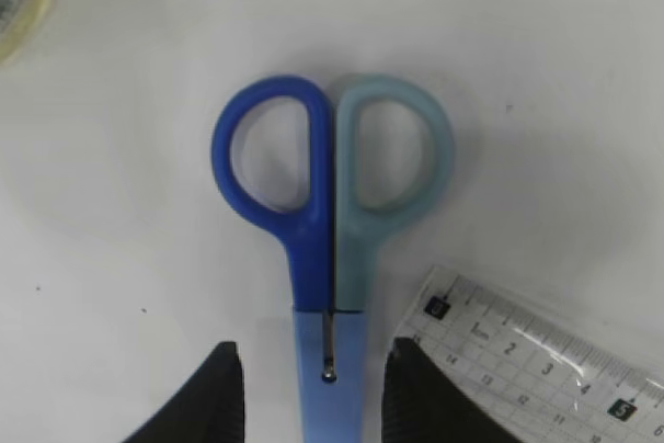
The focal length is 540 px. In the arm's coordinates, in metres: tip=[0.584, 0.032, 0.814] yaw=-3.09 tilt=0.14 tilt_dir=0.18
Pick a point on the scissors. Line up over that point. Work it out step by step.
Scissors: at (331, 238)
Spot straight below the gripper: (317, 322)
Offset right in the image ≈ 0.002 m
Offset up in the image ≈ 0.021 m
Image right, in the arm's axes = (cos(yaw), sin(yaw)) = (cos(-3.09), sin(-3.09)) = (-0.999, -0.052)
Image up, in the arm's axes = (-sin(yaw), cos(yaw)) = (0.052, -0.999)
Move = offset right × image right + offset up × image up = 0.002 × (-0.999, -0.052) + 0.021 × (0.052, -0.999) = (-0.001, -0.021) m
New position = tip + move = (0.584, 0.032) + (-0.001, -0.021) = (0.583, 0.011) m
Length of the move = √((-0.001)² + (-0.021)²) = 0.021 m
Lined up to begin with (within 0.02 m)? 0.021 ≥ 0.02, so no
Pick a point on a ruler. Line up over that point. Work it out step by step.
Ruler: at (587, 410)
Spot straight below the gripper: (317, 322)
Offset right in the image ≈ 0.069 m
Offset up in the image ≈ -0.022 m
Image right, in the arm's axes = (cos(yaw), sin(yaw)) = (cos(-3.09), sin(-3.09)) = (-0.999, -0.052)
Image up, in the arm's axes = (-sin(yaw), cos(yaw)) = (0.052, -0.999)
Move = offset right × image right + offset up × image up = 0.069 × (-0.999, -0.052) + (-0.022) × (0.052, -0.999) = (-0.070, 0.018) m
New position = tip + move = (0.584, 0.032) + (-0.070, 0.018) = (0.514, 0.050) m
Length of the move = √((-0.070)² + 0.018²) = 0.072 m
Lined up to begin with (within 0.02 m)? 0.072 ≥ 0.02, so no
